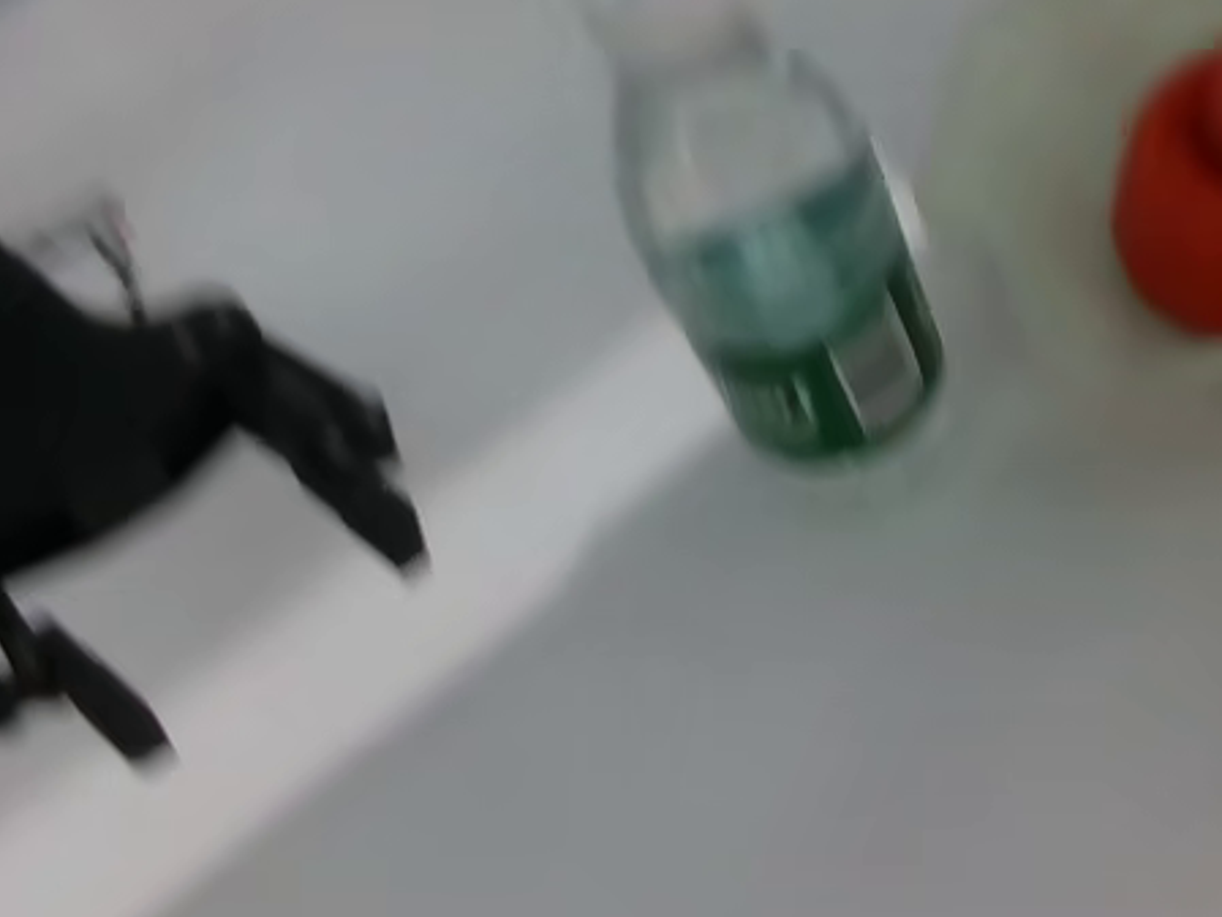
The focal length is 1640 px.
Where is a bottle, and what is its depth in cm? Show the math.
Pixel: (757, 208)
Opposite edges: (630, 225), (870, 137)
Size in pixels = √((870 − 630)² + (225 − 137)²) = 256 px
Actual size ≈ 5.7 cm
Distance from the camera = focal length × actual size / size in pixels = 1640 × 5.7 / 256 = 36.5 cm
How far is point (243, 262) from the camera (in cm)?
57.6
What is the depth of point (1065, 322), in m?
0.454
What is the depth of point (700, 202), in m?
0.356
